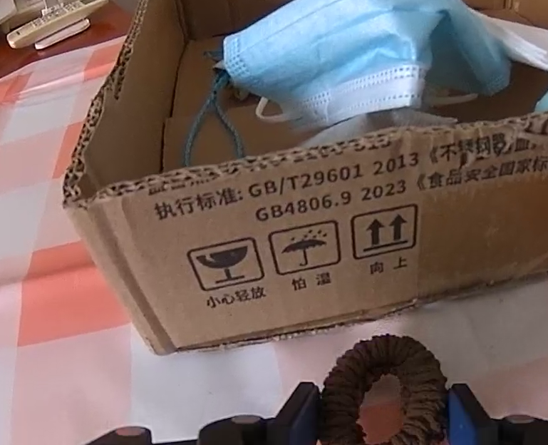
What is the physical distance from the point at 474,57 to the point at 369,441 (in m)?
0.152

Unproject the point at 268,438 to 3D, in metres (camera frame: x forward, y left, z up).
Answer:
(0.103, 0.002, -0.044)

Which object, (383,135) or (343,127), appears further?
(343,127)

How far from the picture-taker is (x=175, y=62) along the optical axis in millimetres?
319

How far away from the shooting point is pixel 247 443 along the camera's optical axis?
0.328 feet

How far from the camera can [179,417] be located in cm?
17.6

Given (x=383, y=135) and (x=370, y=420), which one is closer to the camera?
(x=383, y=135)

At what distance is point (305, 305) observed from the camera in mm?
179

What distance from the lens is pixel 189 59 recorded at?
1.096 ft

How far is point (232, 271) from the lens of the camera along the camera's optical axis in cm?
16.2

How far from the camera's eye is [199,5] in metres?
0.342

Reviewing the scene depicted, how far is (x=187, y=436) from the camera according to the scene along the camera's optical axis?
171 mm

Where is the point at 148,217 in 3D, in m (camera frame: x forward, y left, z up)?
(0.142, 0.034, 0.002)

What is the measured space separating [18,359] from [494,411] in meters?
0.188

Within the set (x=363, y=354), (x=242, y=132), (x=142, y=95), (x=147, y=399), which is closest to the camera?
(x=363, y=354)

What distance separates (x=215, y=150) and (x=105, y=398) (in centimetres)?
12.0

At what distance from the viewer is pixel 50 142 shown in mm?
320

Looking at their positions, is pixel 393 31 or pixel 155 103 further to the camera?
pixel 155 103

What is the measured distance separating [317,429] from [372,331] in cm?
5.8

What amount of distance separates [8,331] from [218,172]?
0.472 feet

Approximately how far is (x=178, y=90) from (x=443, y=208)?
198 mm

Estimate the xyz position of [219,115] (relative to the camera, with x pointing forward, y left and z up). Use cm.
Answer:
(26.6, 2.9, 5.4)

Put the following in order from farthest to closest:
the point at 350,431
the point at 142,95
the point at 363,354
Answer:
1. the point at 142,95
2. the point at 363,354
3. the point at 350,431
